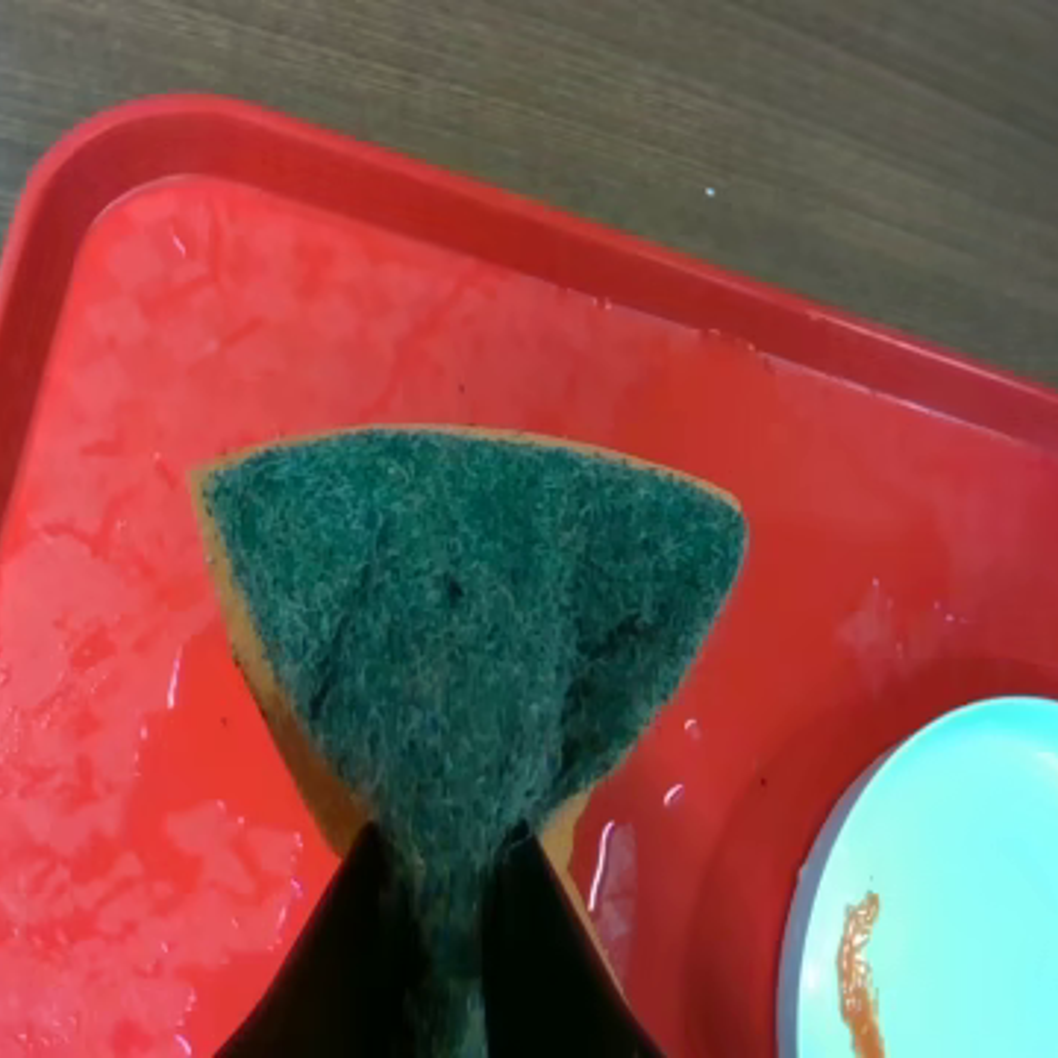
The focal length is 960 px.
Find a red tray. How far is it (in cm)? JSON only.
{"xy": [268, 283], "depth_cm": 25.0}
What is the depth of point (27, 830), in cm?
20.4
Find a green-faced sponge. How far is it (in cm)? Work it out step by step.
Location: (471, 577)
Opposite edges: (216, 582), (594, 784)
Apparent span = sqrt((594 - 216)**2 + (784 - 582)**2) = 429 px
Actual span ~ 4.2 cm
Depth = focal length * actual span / apparent span = 960 * 4.2 / 429 = 9.4 cm
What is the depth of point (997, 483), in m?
0.330
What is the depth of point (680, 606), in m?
0.099
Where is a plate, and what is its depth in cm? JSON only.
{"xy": [1021, 915], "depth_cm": 29.4}
